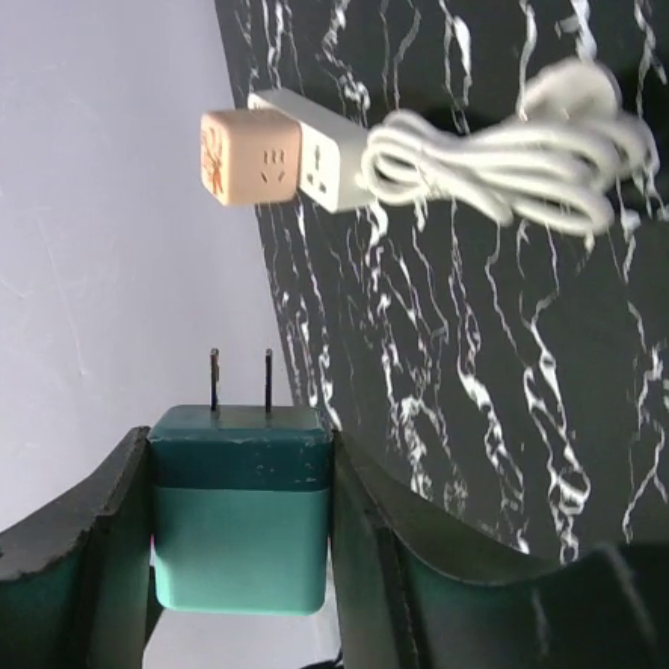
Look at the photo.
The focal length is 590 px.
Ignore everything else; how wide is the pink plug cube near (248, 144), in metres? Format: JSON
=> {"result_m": 0.073}
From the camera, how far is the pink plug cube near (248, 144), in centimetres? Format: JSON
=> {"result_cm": 40.5}
